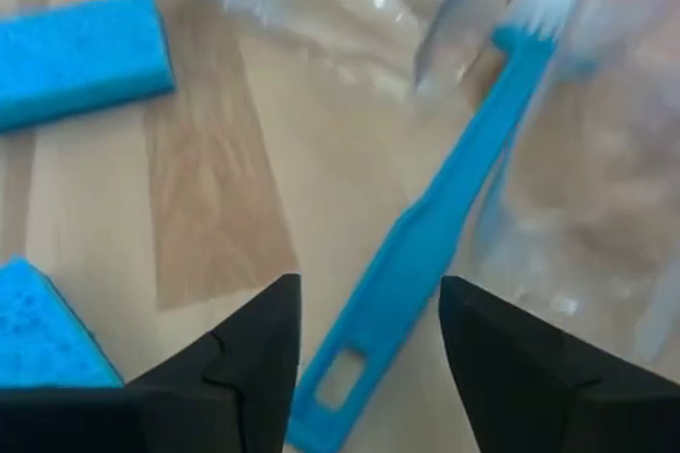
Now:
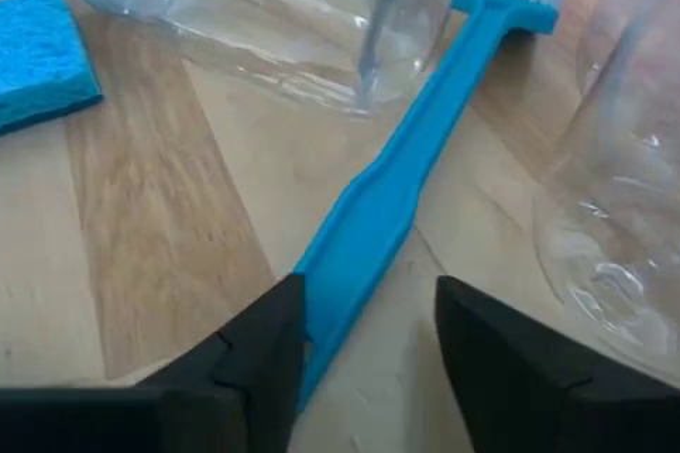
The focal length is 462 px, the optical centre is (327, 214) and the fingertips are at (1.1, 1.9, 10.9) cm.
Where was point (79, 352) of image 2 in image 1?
[141, 284]
